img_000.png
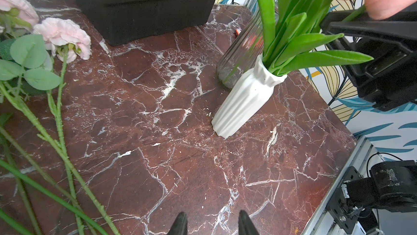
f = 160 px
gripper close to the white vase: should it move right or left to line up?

right

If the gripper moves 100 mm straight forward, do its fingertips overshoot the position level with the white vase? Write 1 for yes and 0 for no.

0

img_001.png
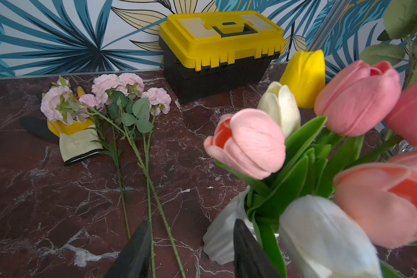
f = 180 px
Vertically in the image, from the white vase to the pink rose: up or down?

up

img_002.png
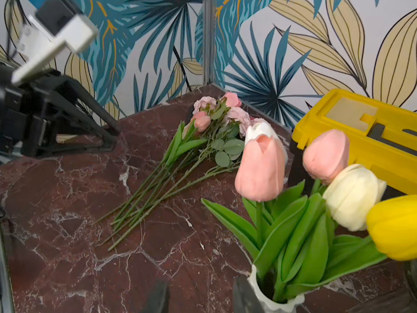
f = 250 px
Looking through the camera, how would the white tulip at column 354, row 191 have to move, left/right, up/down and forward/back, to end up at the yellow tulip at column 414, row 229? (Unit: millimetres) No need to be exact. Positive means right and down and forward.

(14, 16, -33)

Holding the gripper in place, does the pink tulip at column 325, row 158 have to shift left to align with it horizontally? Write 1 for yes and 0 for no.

1

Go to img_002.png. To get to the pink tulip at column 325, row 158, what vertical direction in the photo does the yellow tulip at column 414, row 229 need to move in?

up

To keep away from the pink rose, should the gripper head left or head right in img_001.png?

right

